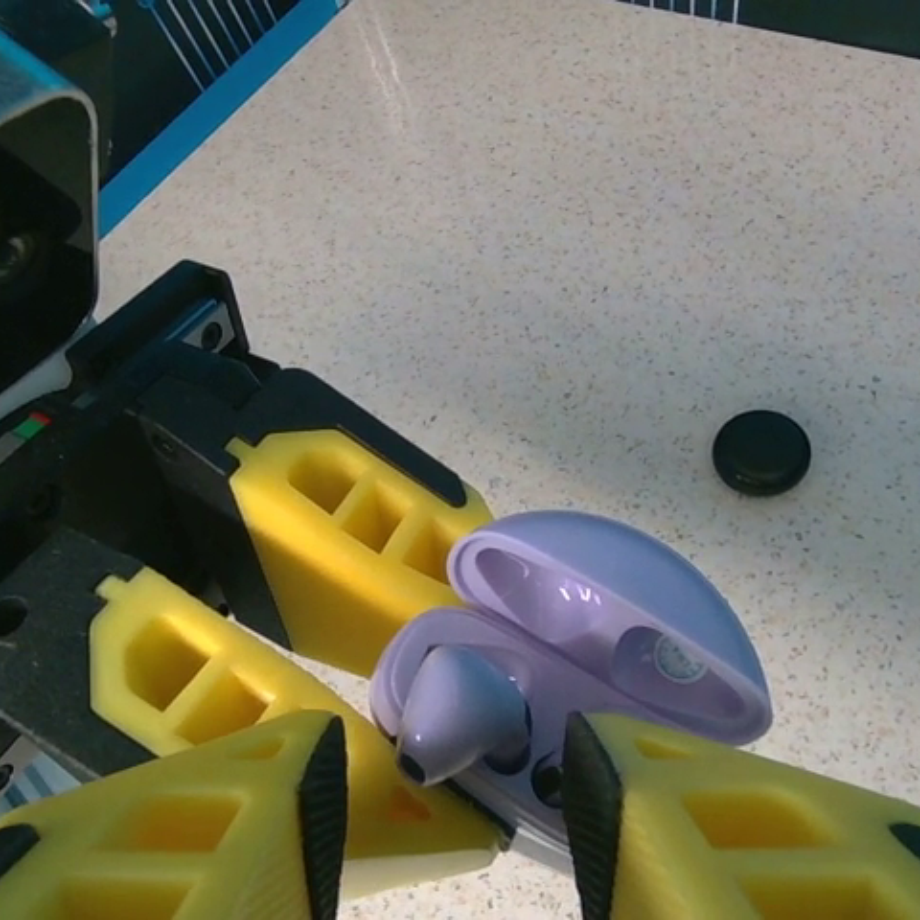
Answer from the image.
Which side is the earbud located at (466, 710) on compared to the small black round disc located at (759, 451) in the image, right or left?
Options: right | left

left

Holding the gripper in place, would the lid located at (585, 583) need a rightward shift to come in line with it?
Options: No | Yes

No

Compared with the earbud located at (466, 710), is the small black round disc located at (759, 451) closer to the camera or farther from it?
Options: farther | closer

farther

On screen, must the earbud located at (466, 710) move down or up to reach the small black round disc located at (759, 451)?
Options: up | down

up

Is the lid located at (585, 583) a place that the small black round disc located at (759, 451) reaches by moving closer to the camera or farther from the camera?
Options: farther | closer

closer

